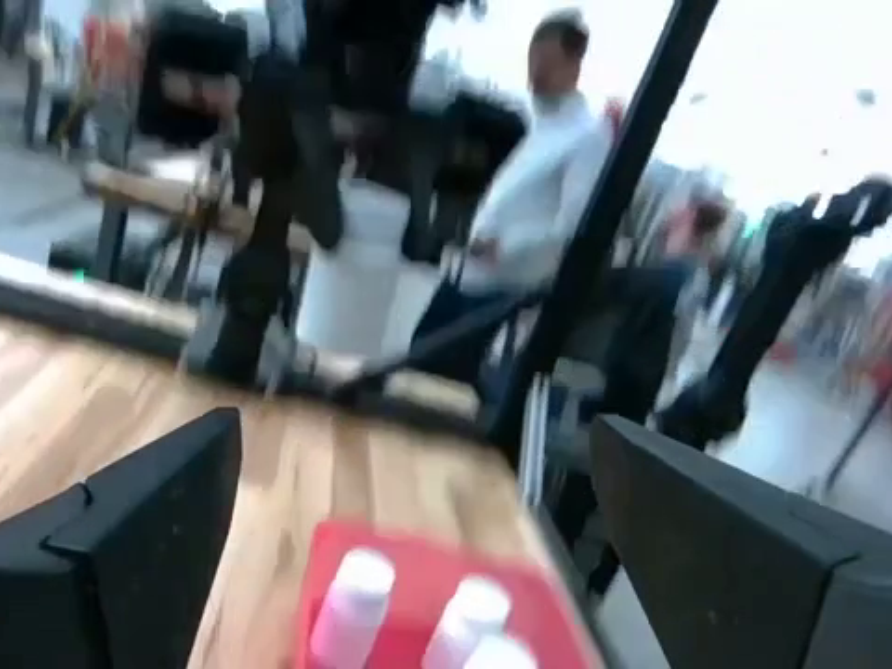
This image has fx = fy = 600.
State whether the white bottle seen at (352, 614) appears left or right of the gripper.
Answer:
left
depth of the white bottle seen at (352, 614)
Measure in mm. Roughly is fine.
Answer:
approx. 378 mm
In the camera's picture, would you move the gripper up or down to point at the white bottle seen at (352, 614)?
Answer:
down
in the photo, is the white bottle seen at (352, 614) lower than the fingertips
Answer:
yes
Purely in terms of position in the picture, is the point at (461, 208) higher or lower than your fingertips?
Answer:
higher
